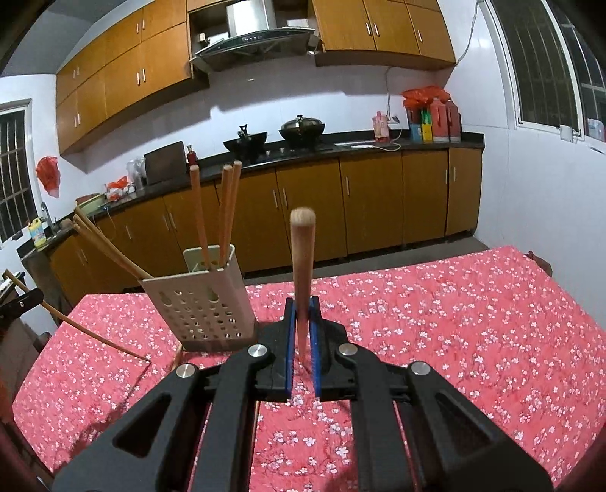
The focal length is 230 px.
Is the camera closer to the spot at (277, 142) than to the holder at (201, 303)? no
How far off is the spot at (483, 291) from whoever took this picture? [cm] 32.4
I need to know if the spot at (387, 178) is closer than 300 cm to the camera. yes
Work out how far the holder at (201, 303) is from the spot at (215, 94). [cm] 190.4
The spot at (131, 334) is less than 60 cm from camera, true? yes
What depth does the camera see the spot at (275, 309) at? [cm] 38.4
